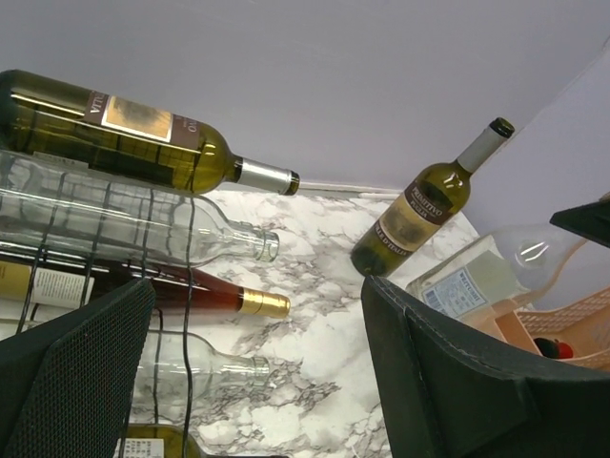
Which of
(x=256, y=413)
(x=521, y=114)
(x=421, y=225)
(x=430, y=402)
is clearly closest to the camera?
(x=430, y=402)

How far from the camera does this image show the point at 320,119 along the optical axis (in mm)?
651

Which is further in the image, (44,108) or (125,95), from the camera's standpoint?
(125,95)

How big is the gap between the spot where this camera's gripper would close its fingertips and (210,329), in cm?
34.8

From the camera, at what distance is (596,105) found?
0.82 m

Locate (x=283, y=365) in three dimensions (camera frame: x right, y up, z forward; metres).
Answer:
(-0.026, -0.162, 0.485)

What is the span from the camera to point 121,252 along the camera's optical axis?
0.36m

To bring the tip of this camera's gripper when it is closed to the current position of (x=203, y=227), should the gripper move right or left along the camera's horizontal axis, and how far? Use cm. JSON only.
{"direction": "left", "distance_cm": 8.0}

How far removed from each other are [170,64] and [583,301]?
71.2cm

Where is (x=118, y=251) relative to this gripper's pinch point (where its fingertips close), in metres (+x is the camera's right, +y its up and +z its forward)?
(-0.150, 0.000, 0.211)

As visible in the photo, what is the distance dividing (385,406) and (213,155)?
12.80 inches

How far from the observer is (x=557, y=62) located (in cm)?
77.8

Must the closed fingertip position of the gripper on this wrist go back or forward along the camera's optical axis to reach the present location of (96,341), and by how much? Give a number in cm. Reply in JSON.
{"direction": "back", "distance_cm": 5.3}

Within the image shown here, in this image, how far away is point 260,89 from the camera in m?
0.56

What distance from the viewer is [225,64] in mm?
507

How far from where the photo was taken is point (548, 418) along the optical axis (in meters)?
0.06

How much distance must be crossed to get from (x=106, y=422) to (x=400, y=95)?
2.195 feet

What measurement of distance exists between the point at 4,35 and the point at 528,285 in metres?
0.59

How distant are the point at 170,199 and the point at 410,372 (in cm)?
33.2

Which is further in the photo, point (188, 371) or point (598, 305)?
point (598, 305)

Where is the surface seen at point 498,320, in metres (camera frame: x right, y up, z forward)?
(0.293, -0.139, 0.647)

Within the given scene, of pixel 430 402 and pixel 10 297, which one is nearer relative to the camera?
pixel 430 402

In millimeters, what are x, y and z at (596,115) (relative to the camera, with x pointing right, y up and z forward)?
(553, 215, 822)

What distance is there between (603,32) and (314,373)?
30.75 inches

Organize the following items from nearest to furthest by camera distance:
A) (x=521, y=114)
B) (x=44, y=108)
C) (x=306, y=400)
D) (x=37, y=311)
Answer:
(x=44, y=108), (x=37, y=311), (x=306, y=400), (x=521, y=114)

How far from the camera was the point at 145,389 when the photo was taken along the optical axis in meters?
0.38

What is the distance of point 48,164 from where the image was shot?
339 mm
